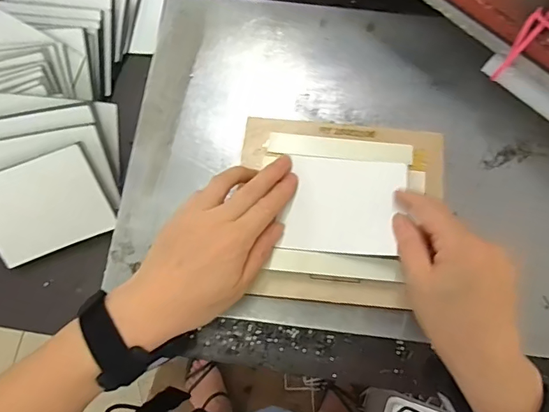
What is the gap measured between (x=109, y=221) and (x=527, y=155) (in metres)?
0.392

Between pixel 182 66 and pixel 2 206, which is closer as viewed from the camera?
pixel 2 206

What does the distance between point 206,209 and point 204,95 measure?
14.8cm

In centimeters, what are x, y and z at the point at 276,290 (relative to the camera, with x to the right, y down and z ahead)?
(0.2, 7.0, 37.4)

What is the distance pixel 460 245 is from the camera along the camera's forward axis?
301 millimetres

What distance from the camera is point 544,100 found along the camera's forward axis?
0.373 meters

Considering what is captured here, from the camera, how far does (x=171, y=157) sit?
0.425m

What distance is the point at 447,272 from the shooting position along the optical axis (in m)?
0.301

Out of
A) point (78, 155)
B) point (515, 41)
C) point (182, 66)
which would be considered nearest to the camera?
point (515, 41)

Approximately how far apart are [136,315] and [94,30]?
286mm

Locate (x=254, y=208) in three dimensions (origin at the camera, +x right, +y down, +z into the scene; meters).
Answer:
(-0.015, 0.002, 0.353)

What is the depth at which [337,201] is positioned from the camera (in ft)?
1.263

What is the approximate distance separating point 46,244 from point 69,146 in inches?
3.78

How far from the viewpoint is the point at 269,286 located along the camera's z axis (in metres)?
0.373

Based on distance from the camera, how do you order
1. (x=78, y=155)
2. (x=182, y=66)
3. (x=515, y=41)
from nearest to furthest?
(x=515, y=41)
(x=78, y=155)
(x=182, y=66)

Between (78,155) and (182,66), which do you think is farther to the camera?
(182,66)

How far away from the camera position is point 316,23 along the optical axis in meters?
0.464

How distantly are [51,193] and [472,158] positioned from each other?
1.264ft

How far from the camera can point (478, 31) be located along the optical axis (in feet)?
1.228

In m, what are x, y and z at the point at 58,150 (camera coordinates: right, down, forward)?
(-0.188, -0.049, 0.395)

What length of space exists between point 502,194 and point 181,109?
31.1 centimetres

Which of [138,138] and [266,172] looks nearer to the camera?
[266,172]

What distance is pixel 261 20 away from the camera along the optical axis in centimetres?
46.7
